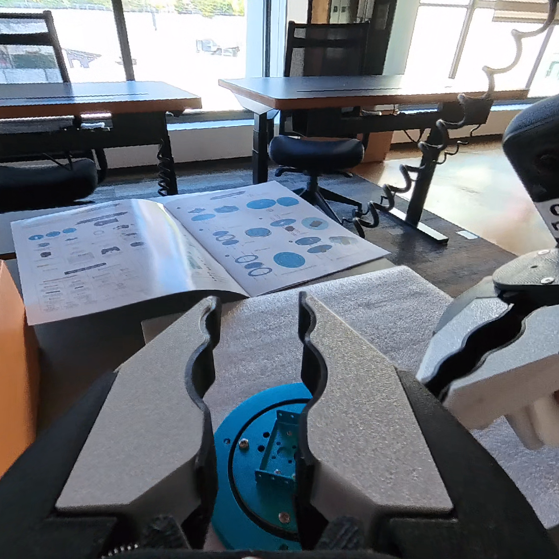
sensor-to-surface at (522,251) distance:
2.2 m.
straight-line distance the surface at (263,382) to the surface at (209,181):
2.9 m.
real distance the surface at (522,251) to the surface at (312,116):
1.5 m.
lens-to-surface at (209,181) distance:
3.0 m.
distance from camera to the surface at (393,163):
3.6 m.
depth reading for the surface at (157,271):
0.4 m.
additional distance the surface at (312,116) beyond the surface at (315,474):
1.4 m.
